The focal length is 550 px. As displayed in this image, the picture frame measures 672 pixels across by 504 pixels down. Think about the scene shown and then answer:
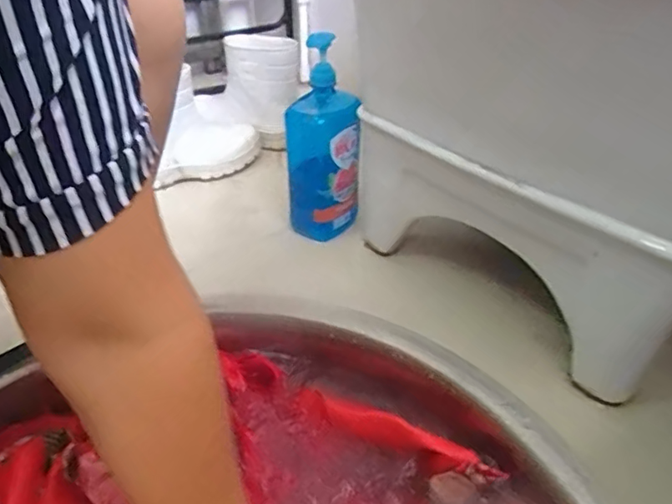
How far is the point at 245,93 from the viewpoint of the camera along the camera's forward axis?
3.461ft

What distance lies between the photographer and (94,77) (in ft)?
0.675

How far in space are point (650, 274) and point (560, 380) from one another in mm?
189

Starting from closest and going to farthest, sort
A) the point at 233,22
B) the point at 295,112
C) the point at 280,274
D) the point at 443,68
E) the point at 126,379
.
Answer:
the point at 126,379, the point at 443,68, the point at 295,112, the point at 280,274, the point at 233,22

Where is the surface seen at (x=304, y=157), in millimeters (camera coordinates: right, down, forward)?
(-46, -135, 777)

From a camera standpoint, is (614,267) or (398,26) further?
(398,26)

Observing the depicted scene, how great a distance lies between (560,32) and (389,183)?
1.022 ft

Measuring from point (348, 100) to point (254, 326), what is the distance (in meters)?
0.382

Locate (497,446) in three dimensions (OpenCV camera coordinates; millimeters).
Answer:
(118, 143, 418)

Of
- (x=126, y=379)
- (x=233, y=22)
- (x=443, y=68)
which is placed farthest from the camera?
(x=233, y=22)

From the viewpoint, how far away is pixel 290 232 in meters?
0.906

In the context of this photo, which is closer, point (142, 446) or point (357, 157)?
point (142, 446)

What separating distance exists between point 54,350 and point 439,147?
481mm

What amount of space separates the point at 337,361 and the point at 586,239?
0.257 m

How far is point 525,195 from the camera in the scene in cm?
56.7

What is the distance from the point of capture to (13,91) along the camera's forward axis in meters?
0.187

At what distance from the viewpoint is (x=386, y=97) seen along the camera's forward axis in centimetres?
66.0

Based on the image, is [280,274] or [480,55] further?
[280,274]

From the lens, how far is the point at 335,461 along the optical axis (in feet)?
1.417

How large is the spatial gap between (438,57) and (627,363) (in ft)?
1.280

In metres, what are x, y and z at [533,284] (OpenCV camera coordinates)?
(0.246, 0.042, 0.720)

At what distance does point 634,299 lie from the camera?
54.6 centimetres

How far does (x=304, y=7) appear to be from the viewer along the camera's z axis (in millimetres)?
1248
